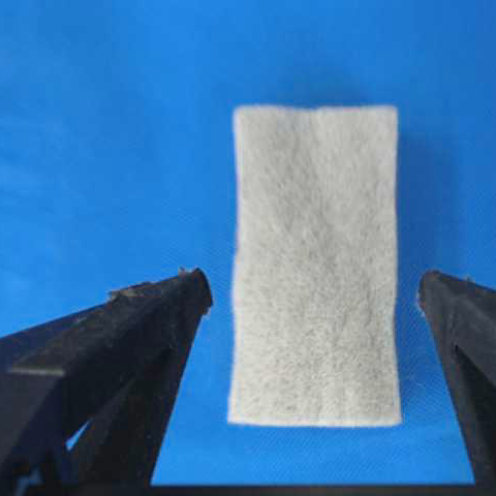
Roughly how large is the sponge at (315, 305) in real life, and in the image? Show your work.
Actual span ≈ 11.4 cm
Edges: (315, 109), (315, 426)
Span in the image = 426 − 109 = 317 px
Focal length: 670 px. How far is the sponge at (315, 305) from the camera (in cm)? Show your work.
Depth = focal length × actual span ÷ span in the image = 670 × 11.4 ÷ 317 = 24.1 cm
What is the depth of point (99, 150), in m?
0.27
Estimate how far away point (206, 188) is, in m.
0.27
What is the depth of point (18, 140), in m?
0.27
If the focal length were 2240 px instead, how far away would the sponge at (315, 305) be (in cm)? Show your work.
Depth = focal length × actual span ÷ span in the image = 2240 × 11.4 ÷ 317 = 80.6 cm
